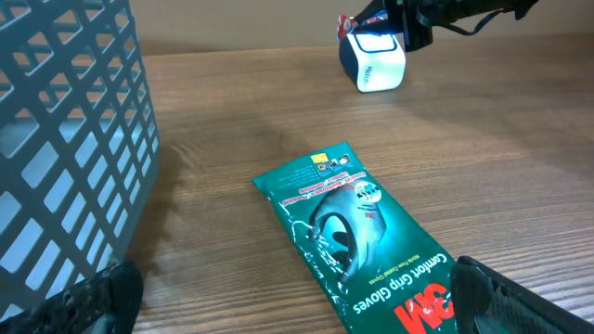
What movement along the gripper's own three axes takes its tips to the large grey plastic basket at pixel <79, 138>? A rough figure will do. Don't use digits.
left fourteen centimetres, up zero centimetres and forward eleven centimetres

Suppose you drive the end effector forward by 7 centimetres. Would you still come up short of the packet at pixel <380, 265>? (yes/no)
yes

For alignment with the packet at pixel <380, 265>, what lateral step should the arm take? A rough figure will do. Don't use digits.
right eight centimetres

